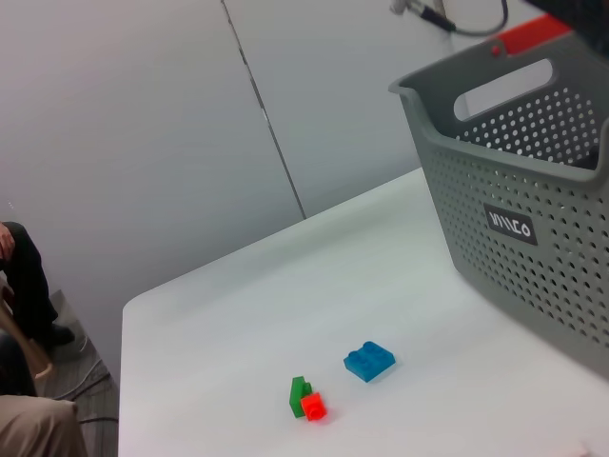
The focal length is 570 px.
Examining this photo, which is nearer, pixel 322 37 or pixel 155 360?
pixel 155 360

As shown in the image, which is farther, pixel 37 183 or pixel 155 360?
pixel 37 183

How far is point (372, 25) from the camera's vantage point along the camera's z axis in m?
0.85

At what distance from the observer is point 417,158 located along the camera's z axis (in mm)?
937

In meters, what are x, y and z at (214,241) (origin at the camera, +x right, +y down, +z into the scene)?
(-0.154, 0.016, 0.923)

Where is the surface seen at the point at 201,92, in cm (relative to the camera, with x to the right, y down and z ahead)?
(-15.8, -20.0, 83.5)

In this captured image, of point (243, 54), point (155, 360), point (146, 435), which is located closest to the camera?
point (146, 435)

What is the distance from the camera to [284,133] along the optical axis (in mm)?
881

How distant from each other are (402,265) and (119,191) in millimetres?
458

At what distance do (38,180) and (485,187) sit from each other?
0.67 metres

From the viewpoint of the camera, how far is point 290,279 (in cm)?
71.0

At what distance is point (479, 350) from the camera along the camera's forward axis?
1.539 ft

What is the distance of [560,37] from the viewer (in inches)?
22.19

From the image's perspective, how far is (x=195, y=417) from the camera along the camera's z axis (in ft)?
1.73

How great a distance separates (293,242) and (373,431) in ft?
1.36

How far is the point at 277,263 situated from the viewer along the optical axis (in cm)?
77.0

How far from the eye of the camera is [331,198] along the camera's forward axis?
3.067 ft

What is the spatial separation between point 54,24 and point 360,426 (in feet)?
2.14

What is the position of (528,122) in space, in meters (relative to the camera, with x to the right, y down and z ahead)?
(0.221, -0.111, 0.588)

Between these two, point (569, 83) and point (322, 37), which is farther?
point (322, 37)

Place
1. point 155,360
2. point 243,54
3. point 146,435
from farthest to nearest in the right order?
point 243,54 > point 155,360 > point 146,435

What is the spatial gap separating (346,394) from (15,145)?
611 mm

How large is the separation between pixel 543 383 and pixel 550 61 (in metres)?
0.32
